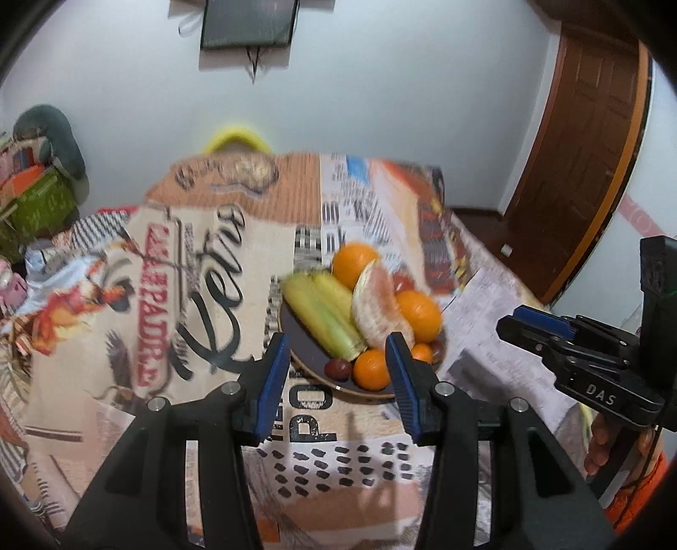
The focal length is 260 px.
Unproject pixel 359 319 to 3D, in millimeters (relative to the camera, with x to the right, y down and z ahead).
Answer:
(18, 43, 240)

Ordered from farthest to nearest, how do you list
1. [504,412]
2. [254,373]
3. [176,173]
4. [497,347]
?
[176,173]
[497,347]
[254,373]
[504,412]

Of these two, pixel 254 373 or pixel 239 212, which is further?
pixel 239 212

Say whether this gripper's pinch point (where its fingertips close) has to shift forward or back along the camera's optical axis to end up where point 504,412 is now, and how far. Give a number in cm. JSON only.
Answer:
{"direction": "back", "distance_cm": 6.6}

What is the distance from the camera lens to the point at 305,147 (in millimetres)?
1214

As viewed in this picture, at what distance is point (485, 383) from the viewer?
257 mm

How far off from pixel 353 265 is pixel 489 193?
2.08 metres

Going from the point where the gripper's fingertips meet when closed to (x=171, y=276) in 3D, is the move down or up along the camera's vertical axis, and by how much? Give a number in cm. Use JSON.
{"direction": "up", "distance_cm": 3.0}

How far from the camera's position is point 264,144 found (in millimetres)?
1126

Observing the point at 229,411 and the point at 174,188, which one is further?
the point at 174,188

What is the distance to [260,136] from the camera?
1.10 metres

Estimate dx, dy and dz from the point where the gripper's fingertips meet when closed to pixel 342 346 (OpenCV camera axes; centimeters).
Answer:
(0.3, 3.2, 10.2)

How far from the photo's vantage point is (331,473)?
0.17 metres

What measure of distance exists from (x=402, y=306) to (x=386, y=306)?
0.067 feet

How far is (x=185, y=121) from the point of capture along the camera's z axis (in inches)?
35.61

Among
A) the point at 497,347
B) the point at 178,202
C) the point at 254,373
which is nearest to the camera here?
the point at 254,373

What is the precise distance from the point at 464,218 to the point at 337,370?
1995mm

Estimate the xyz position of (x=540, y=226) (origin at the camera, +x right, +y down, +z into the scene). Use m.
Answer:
(1.580, -0.360, 1.572)

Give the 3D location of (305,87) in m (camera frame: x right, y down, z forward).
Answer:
(-0.157, -0.871, 0.990)

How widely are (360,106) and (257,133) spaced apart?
1.748 feet

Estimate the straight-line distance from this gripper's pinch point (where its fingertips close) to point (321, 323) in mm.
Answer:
116

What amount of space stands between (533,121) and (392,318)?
2237 mm

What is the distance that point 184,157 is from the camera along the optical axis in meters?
1.02

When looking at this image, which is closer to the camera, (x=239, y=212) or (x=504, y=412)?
(x=504, y=412)

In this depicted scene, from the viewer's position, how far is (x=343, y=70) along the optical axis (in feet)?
3.18

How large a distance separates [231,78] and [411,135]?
1.02m

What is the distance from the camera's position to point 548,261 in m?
1.54
